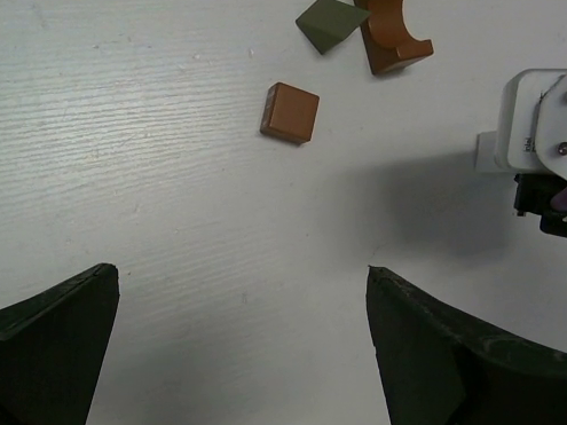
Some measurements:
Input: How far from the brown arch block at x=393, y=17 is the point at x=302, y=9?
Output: It comes to 6.2 cm.
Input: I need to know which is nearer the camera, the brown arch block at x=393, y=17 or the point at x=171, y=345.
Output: The point at x=171, y=345.
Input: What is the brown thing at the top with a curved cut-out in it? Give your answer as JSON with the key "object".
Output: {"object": "arch block"}
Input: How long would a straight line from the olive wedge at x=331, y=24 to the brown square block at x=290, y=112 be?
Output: That's roughly 6.2 cm.
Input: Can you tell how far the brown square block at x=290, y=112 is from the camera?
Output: Approximately 27.6 cm.
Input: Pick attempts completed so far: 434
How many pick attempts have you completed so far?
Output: 434 pick attempts
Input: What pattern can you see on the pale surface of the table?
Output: Fine wood-grain lines
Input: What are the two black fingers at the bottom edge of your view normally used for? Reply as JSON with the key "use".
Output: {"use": "gripping and holding objects"}
